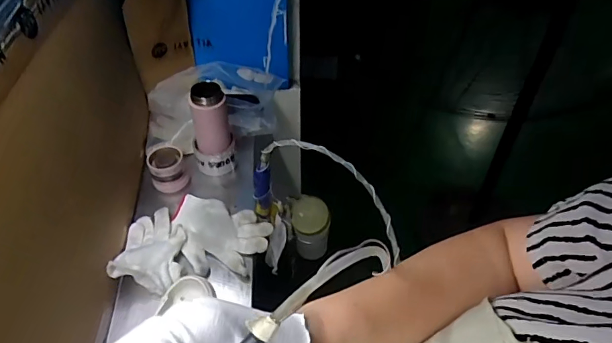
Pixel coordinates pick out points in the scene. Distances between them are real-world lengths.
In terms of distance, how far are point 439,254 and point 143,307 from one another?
0.529 metres

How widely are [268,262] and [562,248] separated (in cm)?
63.3

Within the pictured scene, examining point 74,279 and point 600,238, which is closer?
point 600,238

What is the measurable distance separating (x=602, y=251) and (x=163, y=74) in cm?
86.8

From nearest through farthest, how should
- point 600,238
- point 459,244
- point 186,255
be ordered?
point 600,238, point 459,244, point 186,255

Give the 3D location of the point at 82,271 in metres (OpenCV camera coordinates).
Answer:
(-0.325, 0.146, 0.644)

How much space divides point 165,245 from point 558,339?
63.3 centimetres

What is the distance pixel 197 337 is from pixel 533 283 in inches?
9.05

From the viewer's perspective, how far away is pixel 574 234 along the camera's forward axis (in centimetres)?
27.9

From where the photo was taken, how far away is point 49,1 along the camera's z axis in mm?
552

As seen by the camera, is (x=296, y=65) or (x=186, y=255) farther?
(x=296, y=65)

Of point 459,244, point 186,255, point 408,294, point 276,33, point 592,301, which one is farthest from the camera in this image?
point 276,33

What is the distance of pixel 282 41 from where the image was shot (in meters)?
0.988

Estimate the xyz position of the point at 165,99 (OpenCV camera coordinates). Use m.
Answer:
(-0.262, -0.135, 0.824)

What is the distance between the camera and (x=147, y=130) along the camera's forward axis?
3.017 feet

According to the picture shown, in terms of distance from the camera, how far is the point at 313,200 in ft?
2.883

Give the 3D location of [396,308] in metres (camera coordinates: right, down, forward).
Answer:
(0.061, 0.092, 0.296)

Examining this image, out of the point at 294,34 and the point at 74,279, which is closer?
the point at 74,279

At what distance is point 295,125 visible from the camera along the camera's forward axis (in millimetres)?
1106

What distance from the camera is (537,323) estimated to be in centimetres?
21.9

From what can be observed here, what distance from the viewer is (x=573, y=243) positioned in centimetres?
27.7

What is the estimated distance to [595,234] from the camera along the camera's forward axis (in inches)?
10.46

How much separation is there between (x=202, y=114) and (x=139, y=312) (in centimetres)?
35.2
